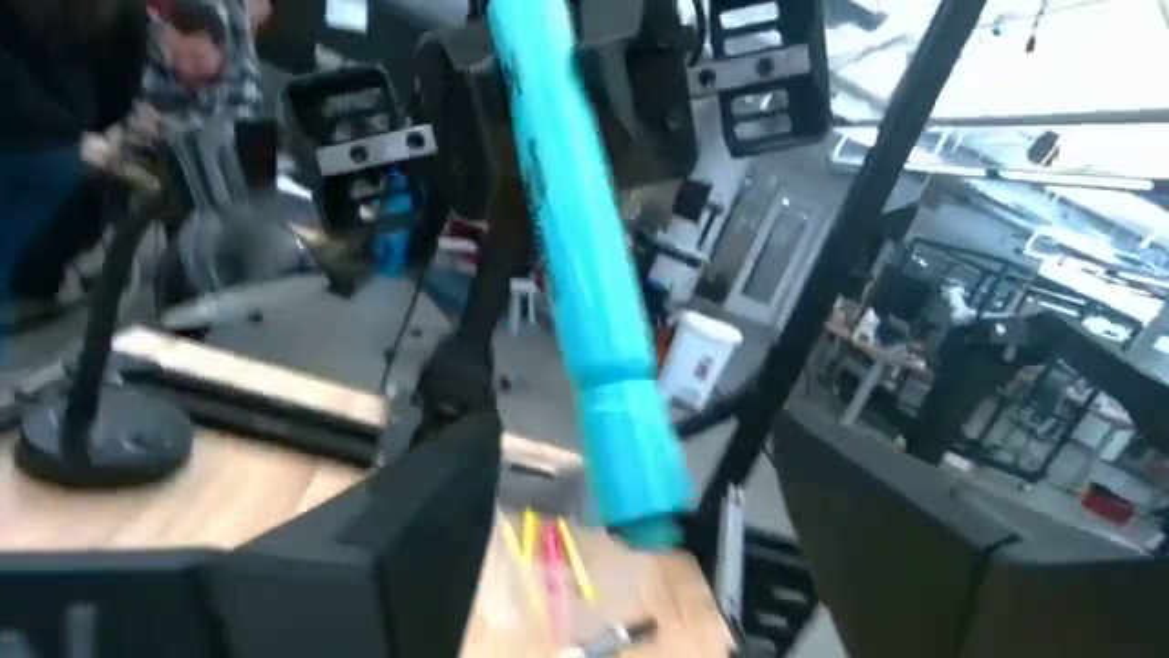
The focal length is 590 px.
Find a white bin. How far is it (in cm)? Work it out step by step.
Pixel: (704, 344)
Edge pixels: (669, 353), (721, 371)
Apparent size = √((721 − 669)² + (371 − 353)²) = 55 px
Physical size ≈ 37.6 cm
Distance = focal length × physical size ÷ apparent size = 590 × 37.6 ÷ 55 = 403.3 cm
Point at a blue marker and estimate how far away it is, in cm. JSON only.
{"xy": [634, 457], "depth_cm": 9.4}
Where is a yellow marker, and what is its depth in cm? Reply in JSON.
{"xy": [581, 578], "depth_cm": 62.8}
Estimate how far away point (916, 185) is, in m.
4.769
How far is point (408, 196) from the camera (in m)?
0.219
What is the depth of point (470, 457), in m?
0.085
